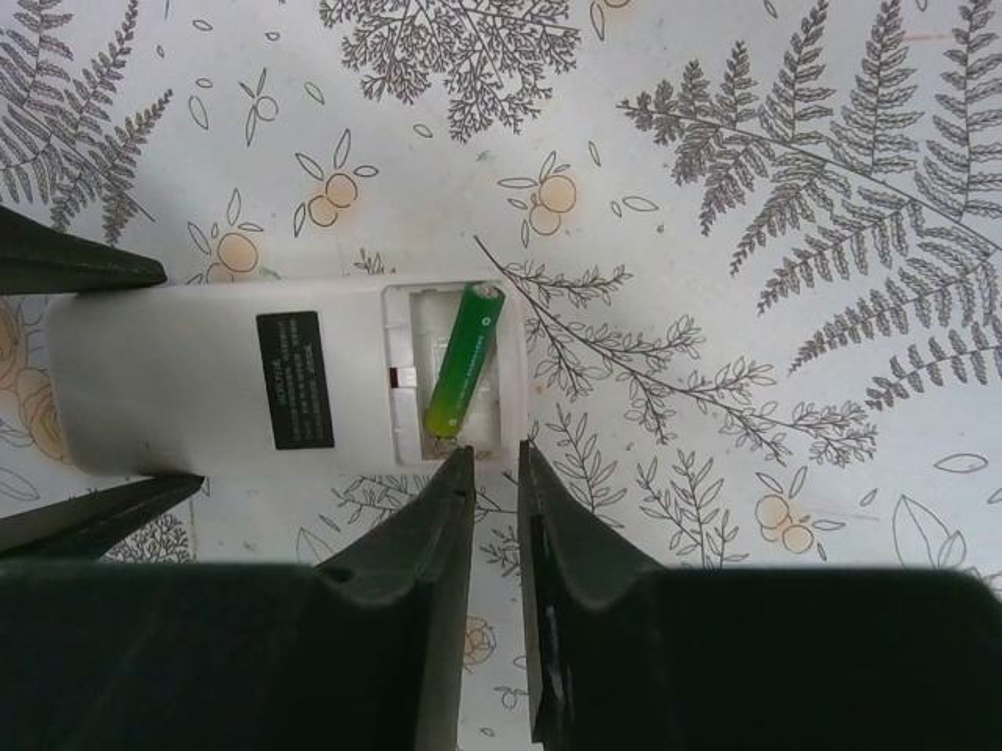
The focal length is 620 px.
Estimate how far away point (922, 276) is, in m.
0.156
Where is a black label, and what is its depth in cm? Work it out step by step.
Position in the image: (287, 335)
Endpoints: (286, 313), (304, 448)
Apparent size = sqrt((304 - 286)**2 + (448 - 313)**2) = 136 px
Actual size ~ 3.6 cm
Depth = focal length * actual size / apparent size = 620 * 3.6 / 136 = 16.4 cm
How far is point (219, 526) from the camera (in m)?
0.193
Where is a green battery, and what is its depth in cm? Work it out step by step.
Position in the image: (481, 304)
Endpoints: (440, 437), (488, 283)
Apparent size = sqrt((488 - 440)**2 + (437 - 283)**2) = 161 px
Actual size ~ 4.3 cm
Depth = focal length * actual size / apparent size = 620 * 4.3 / 161 = 16.6 cm
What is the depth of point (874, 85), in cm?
15.1
